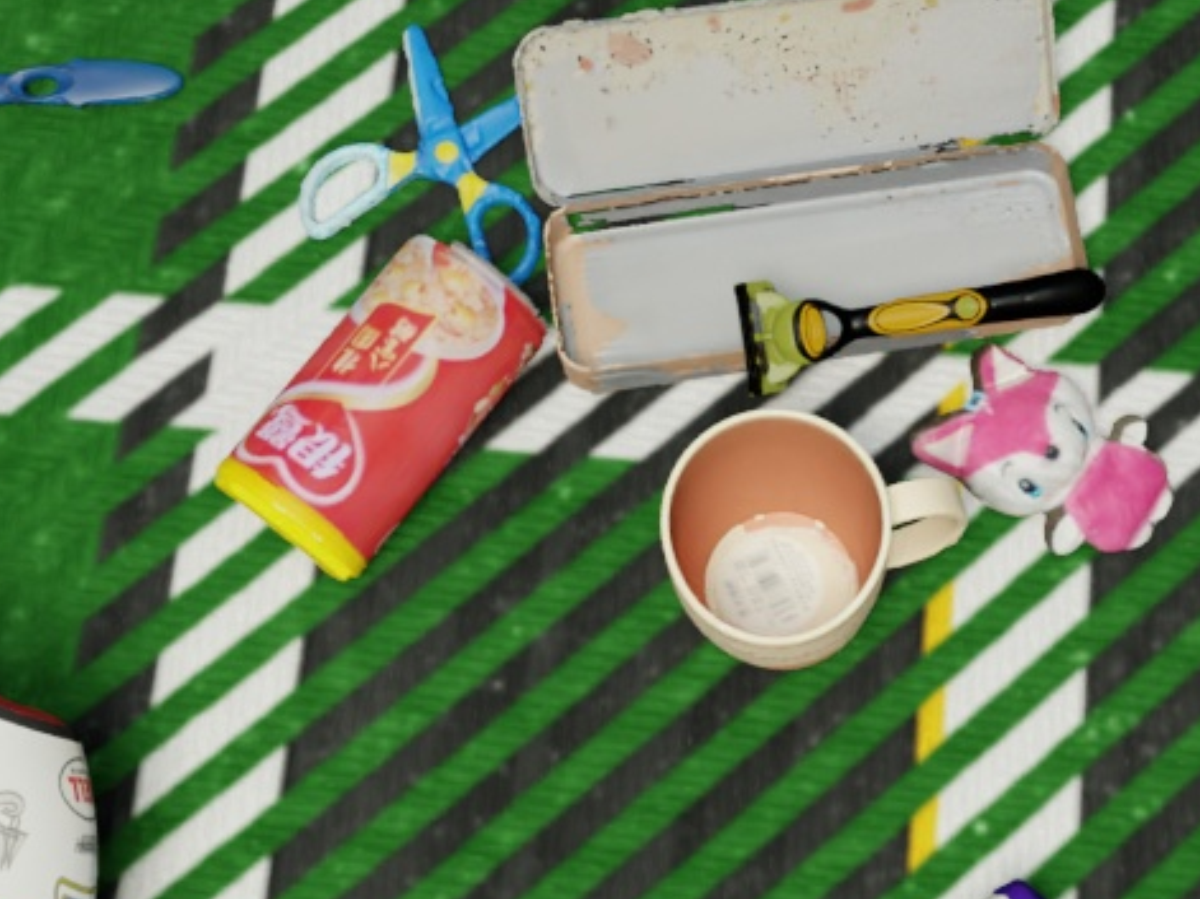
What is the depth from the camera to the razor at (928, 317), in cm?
90.8
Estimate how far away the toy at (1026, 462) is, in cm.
91.4
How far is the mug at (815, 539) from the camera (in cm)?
86.6
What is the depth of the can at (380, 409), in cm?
89.7
